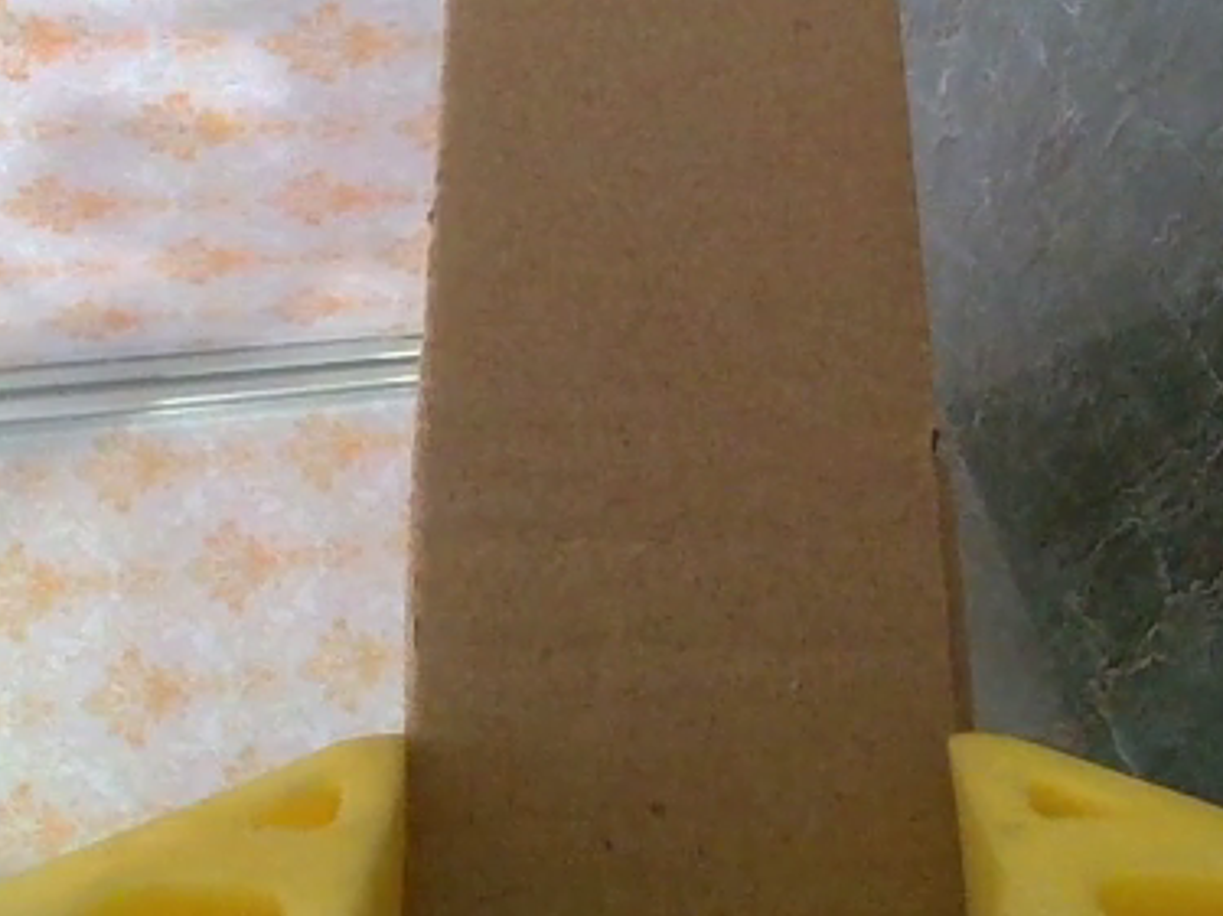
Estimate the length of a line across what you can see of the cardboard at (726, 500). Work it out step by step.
Physical size ≈ 3.9 cm
Opposite edges: (415, 500), (940, 500)
Size in pixels = 940 − 415 = 525 px
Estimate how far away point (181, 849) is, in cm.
7.4
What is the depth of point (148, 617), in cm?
77.7
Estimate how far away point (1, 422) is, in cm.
78.1
